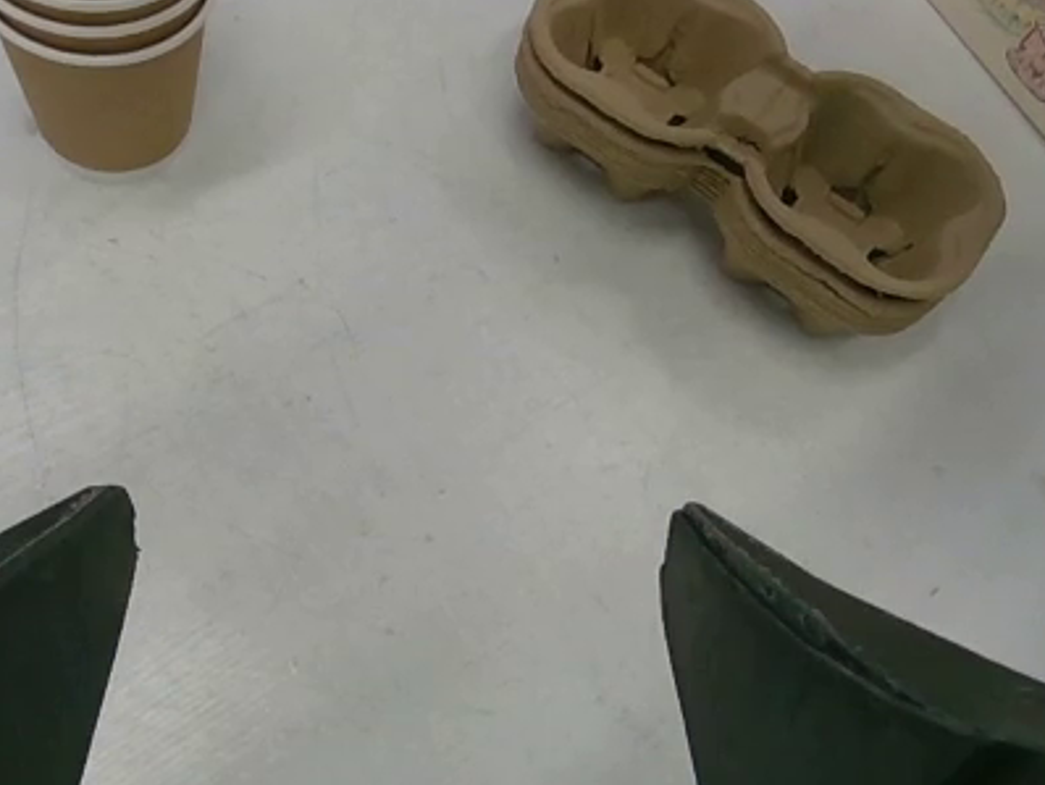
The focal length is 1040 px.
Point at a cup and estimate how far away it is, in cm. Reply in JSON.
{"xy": [114, 114], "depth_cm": 39.6}
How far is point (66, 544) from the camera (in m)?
0.123
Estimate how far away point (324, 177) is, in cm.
46.3
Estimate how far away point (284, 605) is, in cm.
38.3
